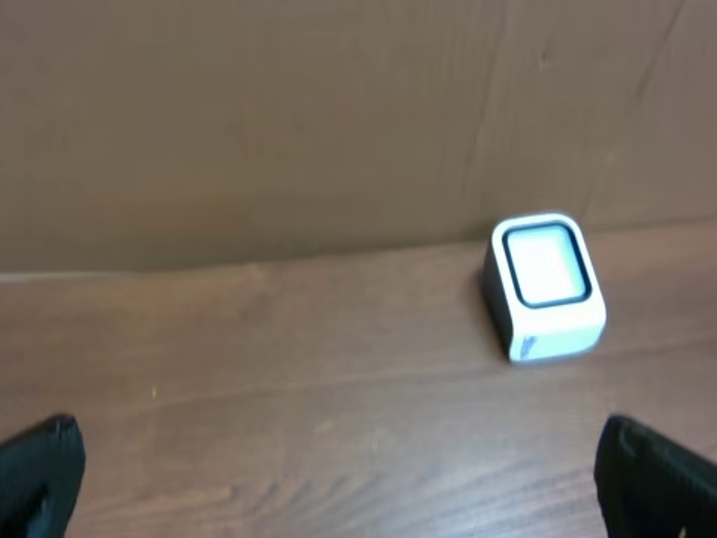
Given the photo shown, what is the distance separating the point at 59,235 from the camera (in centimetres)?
56.7

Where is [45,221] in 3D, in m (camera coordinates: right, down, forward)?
(-0.368, -0.055, 0.548)

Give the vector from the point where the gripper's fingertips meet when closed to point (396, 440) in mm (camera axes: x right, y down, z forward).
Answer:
(41, 126, 360)

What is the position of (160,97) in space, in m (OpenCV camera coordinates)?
(-0.179, -0.154, 0.427)

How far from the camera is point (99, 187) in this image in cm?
50.9

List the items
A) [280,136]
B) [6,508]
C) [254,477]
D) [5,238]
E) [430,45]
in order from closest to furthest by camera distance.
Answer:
1. [6,508]
2. [430,45]
3. [254,477]
4. [280,136]
5. [5,238]

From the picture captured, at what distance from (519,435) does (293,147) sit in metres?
0.350

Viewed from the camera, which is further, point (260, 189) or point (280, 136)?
point (260, 189)

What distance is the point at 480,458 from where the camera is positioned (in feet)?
1.460

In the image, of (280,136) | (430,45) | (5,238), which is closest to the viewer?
(430,45)

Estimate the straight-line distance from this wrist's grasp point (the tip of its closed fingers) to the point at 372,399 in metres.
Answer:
0.397

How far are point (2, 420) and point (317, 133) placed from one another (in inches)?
16.90

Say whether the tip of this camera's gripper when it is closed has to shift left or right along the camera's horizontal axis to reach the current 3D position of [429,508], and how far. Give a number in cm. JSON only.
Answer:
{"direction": "right", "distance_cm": 6.7}

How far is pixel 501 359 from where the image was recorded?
1.654 ft

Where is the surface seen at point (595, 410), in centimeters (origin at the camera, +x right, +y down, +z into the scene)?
(22.4, 13.4, 47.0)

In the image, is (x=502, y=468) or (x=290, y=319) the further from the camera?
(x=290, y=319)

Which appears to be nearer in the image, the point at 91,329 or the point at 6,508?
the point at 6,508

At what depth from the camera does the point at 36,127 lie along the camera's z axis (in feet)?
1.460

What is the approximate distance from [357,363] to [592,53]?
1.166 feet

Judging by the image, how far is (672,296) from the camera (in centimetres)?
54.7

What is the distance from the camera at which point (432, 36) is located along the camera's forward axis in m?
0.400

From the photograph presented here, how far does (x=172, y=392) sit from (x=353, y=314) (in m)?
0.206

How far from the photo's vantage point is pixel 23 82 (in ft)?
1.339

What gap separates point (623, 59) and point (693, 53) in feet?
0.194

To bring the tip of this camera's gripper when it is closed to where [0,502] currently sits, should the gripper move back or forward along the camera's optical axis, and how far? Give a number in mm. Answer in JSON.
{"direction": "back", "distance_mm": 26}

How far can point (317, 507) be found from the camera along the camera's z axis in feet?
1.376

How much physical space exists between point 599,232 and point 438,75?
31.1 cm
